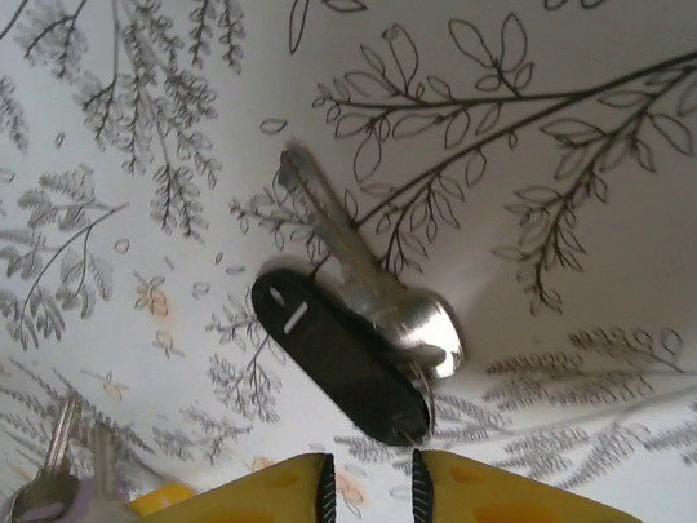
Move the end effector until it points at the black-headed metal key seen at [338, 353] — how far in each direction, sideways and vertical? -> It needs 0.3 inches to the left and 0.5 inches up.
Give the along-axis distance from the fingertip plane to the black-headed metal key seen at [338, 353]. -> Still 0.9 inches.
